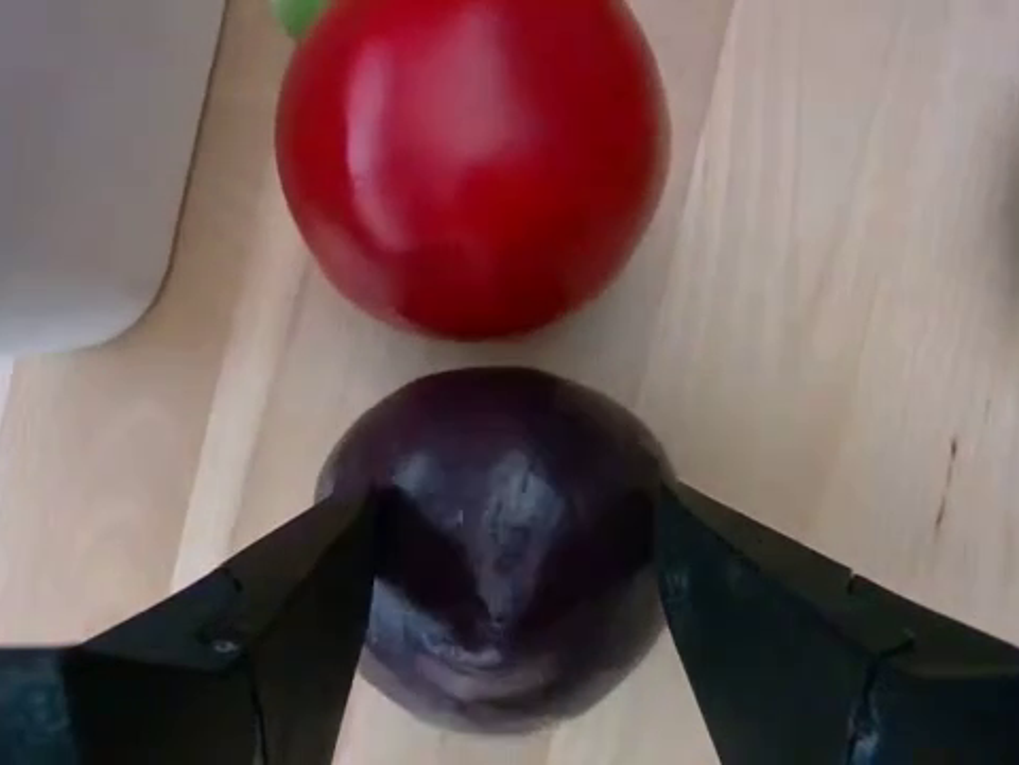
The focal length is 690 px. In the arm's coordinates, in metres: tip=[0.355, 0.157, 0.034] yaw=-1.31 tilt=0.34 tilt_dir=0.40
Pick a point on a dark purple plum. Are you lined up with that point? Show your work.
Dark purple plum: at (508, 542)
Going straight down, the gripper lands at: (523, 509)
Gap right in the picture ≈ -0.002 m
Gap up in the picture ≈ -0.004 m
Picture right, in the arm's axes = (cos(yaw), sin(yaw)) = (cos(-1.31), sin(-1.31)) = (0.258, -0.966)
Picture up, in the arm's axes = (-sin(yaw), cos(yaw)) = (0.966, 0.258)
Move = gap right × picture right + gap up × picture up = -0.002 × (0.258, -0.966) + (-0.004) × (0.966, 0.258) = (-0.004, 0.001) m
New position = tip + move = (0.355, 0.157) + (-0.004, 0.001) = (0.351, 0.158) m
Distance to move = √((-0.004)² + 0.001²) = 0.004 m
Lined up (within 0.02 m)? 0.004 < 0.02, so yes
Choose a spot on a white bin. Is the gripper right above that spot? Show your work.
White bin: at (9, 171)
Going straight down, the gripper lands at: (523, 509)
Gap right in the picture ≈ -0.070 m
Gap up in the picture ≈ 0.049 m
Picture right, in the arm's axes = (cos(yaw), sin(yaw)) = (cos(-1.31), sin(-1.31)) = (0.258, -0.966)
Picture up, in the arm's axes = (-sin(yaw), cos(yaw)) = (0.966, 0.258)
Move = gap right × picture right + gap up × picture up = -0.070 × (0.258, -0.966) + 0.049 × (0.966, 0.258) = (0.029, 0.080) m
New position = tip + move = (0.355, 0.157) + (0.029, 0.080) = (0.384, 0.237) m
Distance to move = √(0.029² + 0.080²) = 0.085 m
Lined up (within 0.02 m)? 0.085 ≥ 0.02, so no
